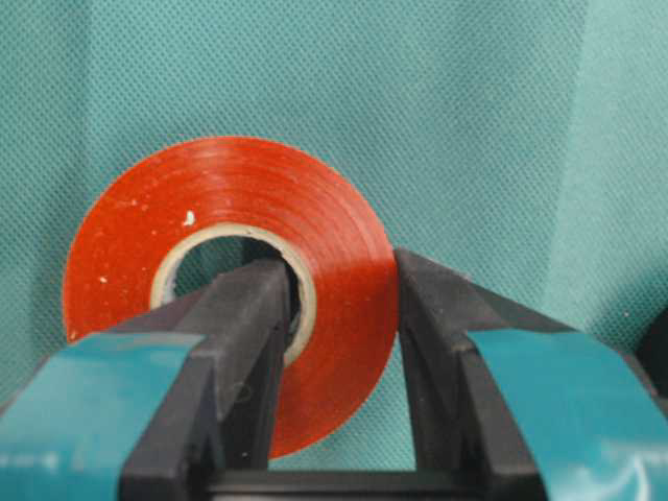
Give the pixel coordinates of the red tape roll. <220, 209>
From this vantage point, how far off is the spot at <436, 479>? Roughly is fine. Don't use digits. Seven centimetres
What's the depth to the spot at <342, 469>? Roughly is fine. Don't use digits. Seventeen centimetres
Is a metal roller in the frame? No
